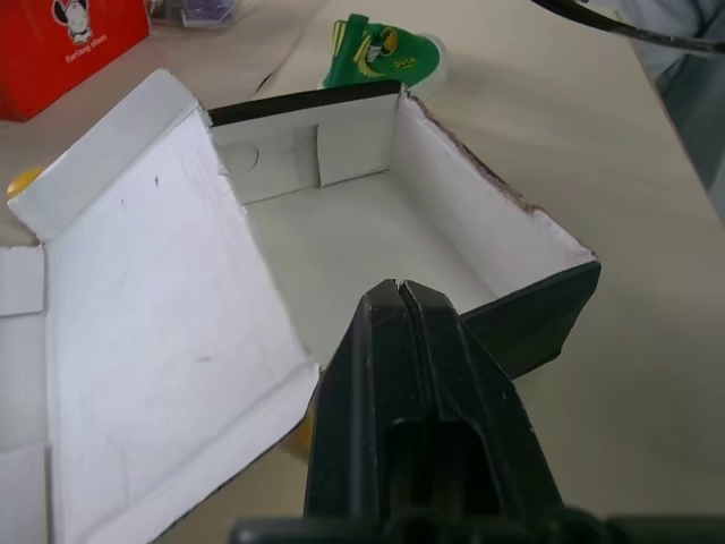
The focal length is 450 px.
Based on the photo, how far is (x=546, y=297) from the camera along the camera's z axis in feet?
0.493

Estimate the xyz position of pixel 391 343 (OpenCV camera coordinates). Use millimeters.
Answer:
(4, 11, 68)

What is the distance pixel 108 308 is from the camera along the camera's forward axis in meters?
0.162

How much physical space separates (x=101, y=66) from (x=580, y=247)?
429 mm

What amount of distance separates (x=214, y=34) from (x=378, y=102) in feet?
0.941

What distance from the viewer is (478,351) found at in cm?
6.9

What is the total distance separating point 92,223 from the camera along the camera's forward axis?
200 mm

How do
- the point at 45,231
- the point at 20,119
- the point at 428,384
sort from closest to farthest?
1. the point at 428,384
2. the point at 45,231
3. the point at 20,119

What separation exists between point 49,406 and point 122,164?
107 mm

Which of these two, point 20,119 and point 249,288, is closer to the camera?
point 249,288

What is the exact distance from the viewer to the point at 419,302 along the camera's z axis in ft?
0.262

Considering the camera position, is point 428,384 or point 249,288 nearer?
point 428,384

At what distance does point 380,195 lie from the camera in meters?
0.270

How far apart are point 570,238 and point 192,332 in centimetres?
13.8

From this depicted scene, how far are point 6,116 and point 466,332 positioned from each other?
41.0 centimetres

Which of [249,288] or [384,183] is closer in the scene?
[249,288]

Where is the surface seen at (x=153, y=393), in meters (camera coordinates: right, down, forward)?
(-0.062, 0.036, 0.131)

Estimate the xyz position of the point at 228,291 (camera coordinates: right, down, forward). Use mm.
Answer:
(-40, 6, 134)

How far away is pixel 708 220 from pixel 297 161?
0.262 meters

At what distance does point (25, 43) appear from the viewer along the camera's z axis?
1.067ft

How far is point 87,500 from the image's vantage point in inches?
5.04

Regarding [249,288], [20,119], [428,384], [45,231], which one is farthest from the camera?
[20,119]

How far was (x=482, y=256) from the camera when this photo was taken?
21.7 cm
